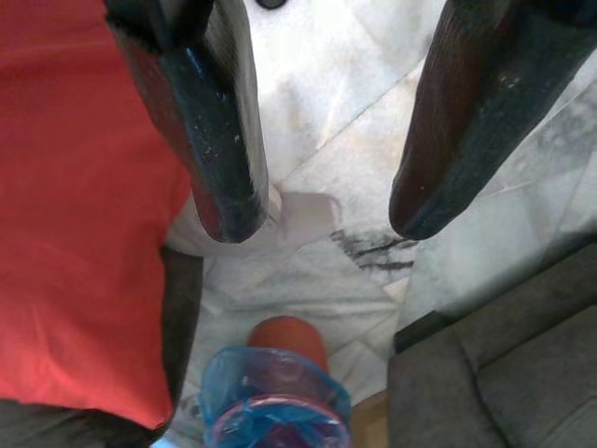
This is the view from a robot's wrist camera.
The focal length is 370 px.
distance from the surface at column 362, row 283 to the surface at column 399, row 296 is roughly 99 mm
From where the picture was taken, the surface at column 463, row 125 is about 61 mm away.
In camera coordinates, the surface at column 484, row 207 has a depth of 776 mm.
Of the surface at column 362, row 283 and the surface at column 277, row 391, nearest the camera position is the surface at column 277, row 391.
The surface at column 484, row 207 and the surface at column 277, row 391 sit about 559 mm from each other.
